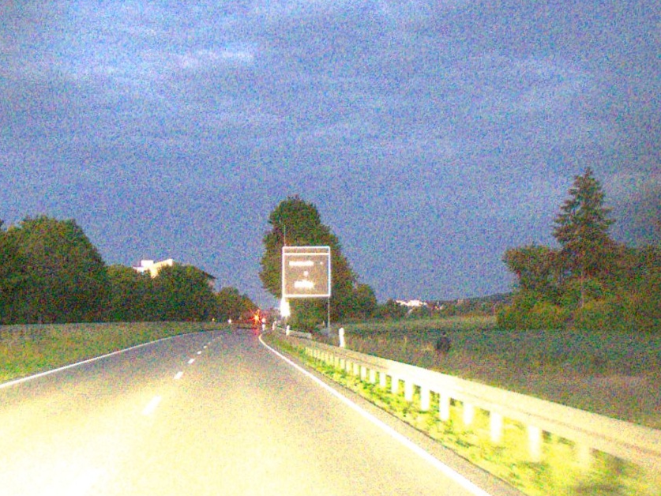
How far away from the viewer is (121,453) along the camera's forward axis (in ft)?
46.3

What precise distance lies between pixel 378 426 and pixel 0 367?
586 inches

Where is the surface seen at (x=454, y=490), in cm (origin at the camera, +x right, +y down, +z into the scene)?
(113, 211, 1159)

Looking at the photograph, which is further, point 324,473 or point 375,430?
point 375,430

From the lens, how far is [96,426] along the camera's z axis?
17.4 metres

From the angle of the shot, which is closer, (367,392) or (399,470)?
(399,470)

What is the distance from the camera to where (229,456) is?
13968 millimetres

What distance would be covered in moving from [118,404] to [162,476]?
967cm

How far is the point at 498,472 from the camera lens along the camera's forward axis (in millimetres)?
13089

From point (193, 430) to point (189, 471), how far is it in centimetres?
456

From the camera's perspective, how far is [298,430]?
17377 millimetres

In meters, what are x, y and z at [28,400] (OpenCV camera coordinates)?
(-5.38, 2.59, 22.36)

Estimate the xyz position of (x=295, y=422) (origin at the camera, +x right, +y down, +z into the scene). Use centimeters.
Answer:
(-52, 246, 1884)

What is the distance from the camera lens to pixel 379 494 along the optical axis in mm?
11121

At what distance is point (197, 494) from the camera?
35.7ft

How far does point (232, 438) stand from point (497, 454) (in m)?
3.47

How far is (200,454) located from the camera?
14.3 meters

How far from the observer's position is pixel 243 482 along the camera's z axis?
11869 millimetres

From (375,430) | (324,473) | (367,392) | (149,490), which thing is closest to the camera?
(149,490)

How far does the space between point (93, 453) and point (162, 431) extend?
2.84 m

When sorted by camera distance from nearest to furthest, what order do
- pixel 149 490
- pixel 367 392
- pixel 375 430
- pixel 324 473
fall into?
pixel 149 490 < pixel 324 473 < pixel 375 430 < pixel 367 392

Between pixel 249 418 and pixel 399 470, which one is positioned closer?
pixel 399 470

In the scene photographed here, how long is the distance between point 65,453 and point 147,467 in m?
1.49
